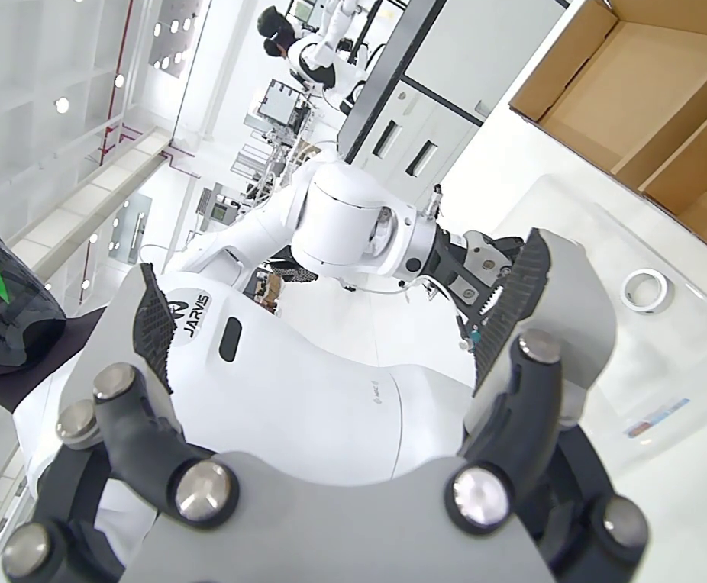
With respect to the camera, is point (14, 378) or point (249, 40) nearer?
point (14, 378)

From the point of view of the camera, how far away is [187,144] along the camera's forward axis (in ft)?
17.150

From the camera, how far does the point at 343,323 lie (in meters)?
3.406

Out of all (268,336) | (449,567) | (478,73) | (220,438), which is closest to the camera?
(449,567)

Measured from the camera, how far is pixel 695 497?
1.044 feet

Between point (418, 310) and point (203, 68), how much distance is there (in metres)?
4.635

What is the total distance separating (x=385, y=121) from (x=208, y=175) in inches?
203.06

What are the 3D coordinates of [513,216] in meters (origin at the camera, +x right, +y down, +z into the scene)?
(0.277, -0.131, 0.642)

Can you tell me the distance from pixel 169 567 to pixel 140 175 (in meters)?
5.799

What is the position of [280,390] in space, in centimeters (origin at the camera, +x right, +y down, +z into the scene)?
(-9.4, 12.0, 46.5)

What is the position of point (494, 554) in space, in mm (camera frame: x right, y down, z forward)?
(19, 37, 55)

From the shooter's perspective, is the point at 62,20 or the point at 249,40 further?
the point at 249,40

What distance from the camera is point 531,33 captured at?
0.887m

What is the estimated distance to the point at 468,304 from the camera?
1.240 ft

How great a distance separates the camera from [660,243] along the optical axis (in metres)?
0.407

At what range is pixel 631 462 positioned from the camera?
37.4 cm

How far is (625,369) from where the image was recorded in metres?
0.404

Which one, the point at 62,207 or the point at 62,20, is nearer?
the point at 62,20

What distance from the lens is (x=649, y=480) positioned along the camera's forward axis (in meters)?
0.355

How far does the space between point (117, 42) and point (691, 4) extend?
5.614m

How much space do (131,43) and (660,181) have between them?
583.7cm

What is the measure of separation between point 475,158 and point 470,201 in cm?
12.1

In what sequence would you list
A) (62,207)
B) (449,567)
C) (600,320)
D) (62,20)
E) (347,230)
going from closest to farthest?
1. (449,567)
2. (600,320)
3. (347,230)
4. (62,20)
5. (62,207)
